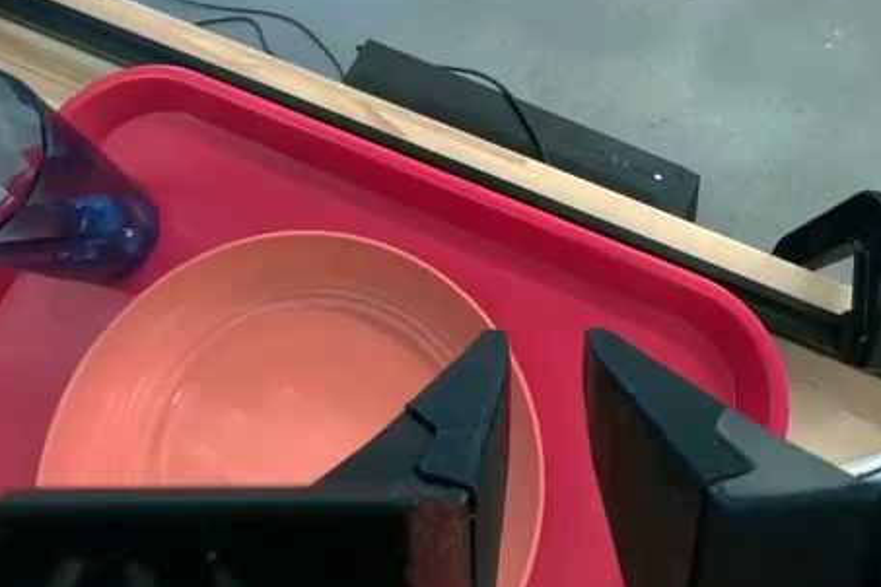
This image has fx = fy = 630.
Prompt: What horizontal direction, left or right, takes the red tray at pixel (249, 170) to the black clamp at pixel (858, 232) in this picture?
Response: right

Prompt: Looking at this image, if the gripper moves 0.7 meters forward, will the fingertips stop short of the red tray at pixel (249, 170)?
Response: no

